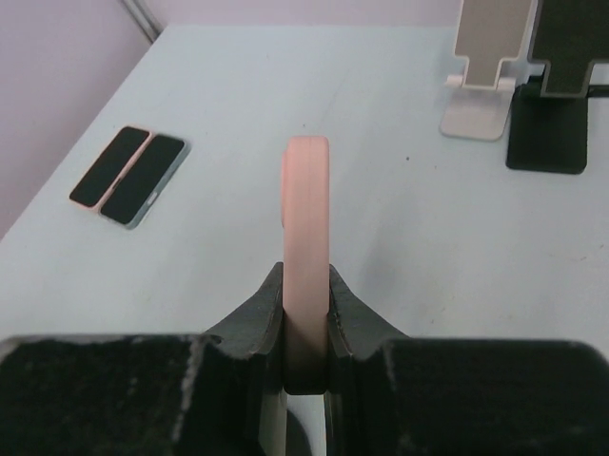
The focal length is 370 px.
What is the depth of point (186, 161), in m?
0.528
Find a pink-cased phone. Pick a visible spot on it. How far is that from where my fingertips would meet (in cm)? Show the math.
Where the fingertips would meet: pixel (305, 272), depth ≈ 14.9 cm
Pink-cased phone: pixel (305, 161), depth ≈ 10.0 cm
Forward = object depth − fingertip depth = 10.0 − 14.9 = -4.9 cm
Right of the fingertips ≈ 0.0 cm
Down from the fingertips ≈ -3.5 cm
Distance = √(forward² + right² + down²) = √((-4.9)² + 0.0² + (-3.5)²) = 6.0 cm
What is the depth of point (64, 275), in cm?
49.4
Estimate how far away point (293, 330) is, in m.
0.096
